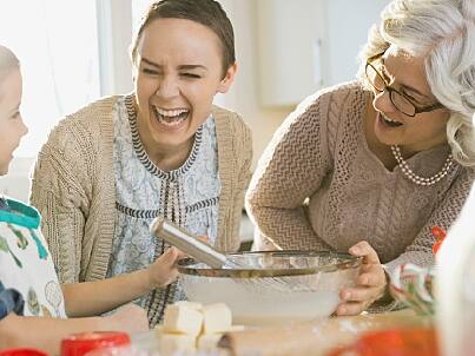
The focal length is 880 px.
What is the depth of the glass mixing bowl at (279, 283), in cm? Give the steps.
Edge pixels: (178, 283), (357, 275)
Real span ~ 22.1 cm
Span in the image = sqrt((357 - 178)**2 + (283 - 275)**2) = 179 px
Distance from the camera = focal length * real span / span in the image = 880 * 22.1 / 179 = 108.6 cm
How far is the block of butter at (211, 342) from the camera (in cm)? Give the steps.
Edge pixels: (197, 349), (223, 334)
Real span ~ 3.1 cm
Span in the image = sqrt((223 - 197)**2 + (349 - 334)**2) = 30 px
Distance from the camera = focal length * real span / span in the image = 880 * 3.1 / 30 = 90.9 cm
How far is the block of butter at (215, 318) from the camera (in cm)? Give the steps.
Edge pixels: (202, 318), (232, 318)
Real span ~ 3.2 cm
Span in the image = 232 - 202 = 30 px
Distance from the camera = focal length * real span / span in the image = 880 * 3.2 / 30 = 93.9 cm
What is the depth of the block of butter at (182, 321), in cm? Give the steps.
Edge pixels: (163, 319), (203, 319)
Real span ~ 4.3 cm
Span in the image = 203 - 163 = 40 px
Distance from the camera = focal length * real span / span in the image = 880 * 4.3 / 40 = 94.6 cm
